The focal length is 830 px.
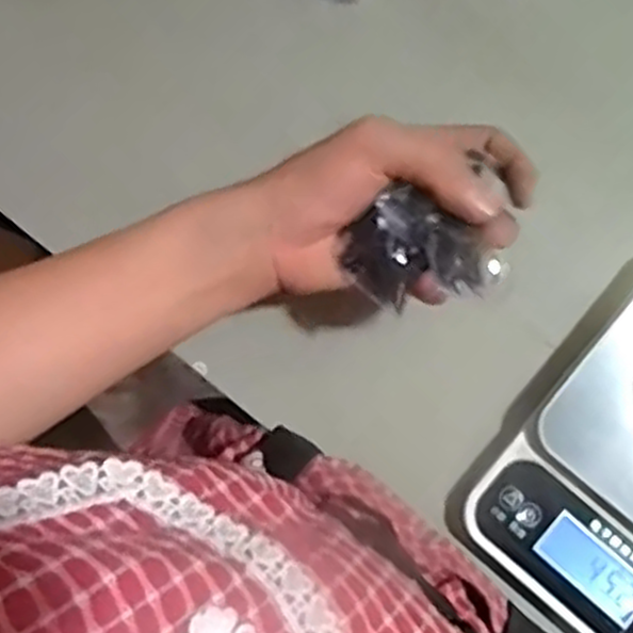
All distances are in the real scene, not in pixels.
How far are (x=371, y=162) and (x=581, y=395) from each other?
0.173 meters

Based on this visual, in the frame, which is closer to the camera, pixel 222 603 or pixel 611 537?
pixel 222 603

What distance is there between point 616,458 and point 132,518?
0.875ft

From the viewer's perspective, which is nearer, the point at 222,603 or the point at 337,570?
the point at 222,603

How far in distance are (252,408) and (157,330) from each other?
0.113 metres

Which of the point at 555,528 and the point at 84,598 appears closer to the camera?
the point at 84,598

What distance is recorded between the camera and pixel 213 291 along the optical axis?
1.277ft

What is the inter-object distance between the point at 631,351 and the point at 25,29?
19.37 inches

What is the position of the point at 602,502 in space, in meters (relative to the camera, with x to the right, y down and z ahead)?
(0.149, 0.097, 0.421)

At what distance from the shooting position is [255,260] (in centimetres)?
38.3

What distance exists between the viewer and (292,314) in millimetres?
487

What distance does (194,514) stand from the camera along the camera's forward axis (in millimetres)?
267

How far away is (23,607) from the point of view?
0.203 m

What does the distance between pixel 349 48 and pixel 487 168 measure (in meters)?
0.174

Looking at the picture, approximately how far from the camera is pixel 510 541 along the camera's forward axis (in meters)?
0.431

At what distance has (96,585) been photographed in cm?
21.6

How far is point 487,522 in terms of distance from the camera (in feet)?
1.415

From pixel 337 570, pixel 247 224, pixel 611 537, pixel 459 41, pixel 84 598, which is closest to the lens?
pixel 84 598

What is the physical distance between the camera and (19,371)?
37.6cm

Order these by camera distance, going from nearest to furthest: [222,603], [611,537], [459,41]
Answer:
[222,603]
[611,537]
[459,41]

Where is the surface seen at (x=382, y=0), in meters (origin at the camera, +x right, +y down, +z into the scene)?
(0.041, -0.196, 0.511)

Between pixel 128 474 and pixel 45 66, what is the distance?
474mm

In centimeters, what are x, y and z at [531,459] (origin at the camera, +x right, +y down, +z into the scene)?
(11.5, 7.7, 43.5)
